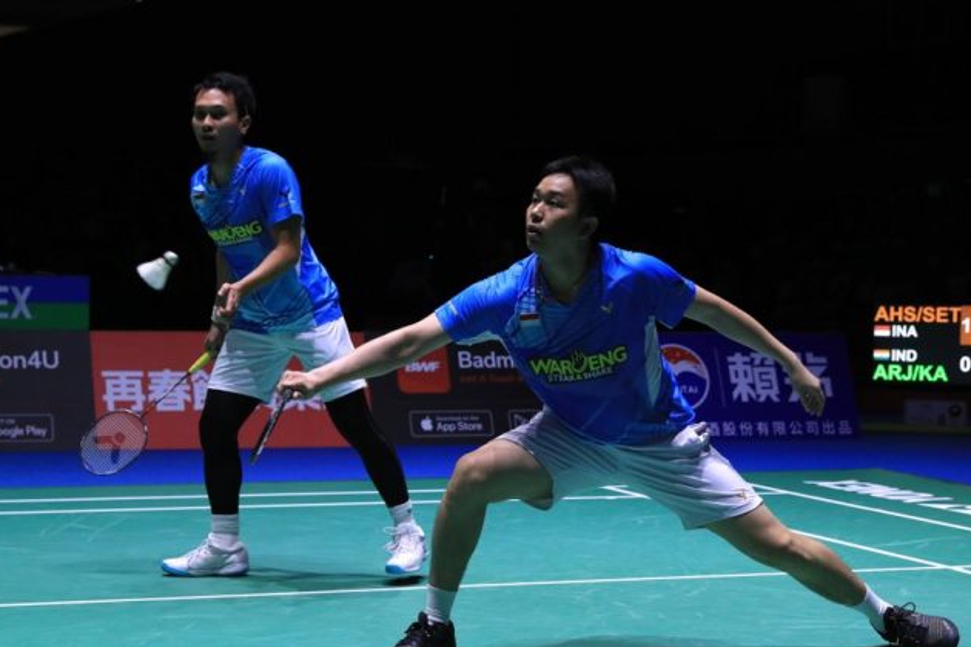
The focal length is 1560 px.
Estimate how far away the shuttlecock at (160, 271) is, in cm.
639.5
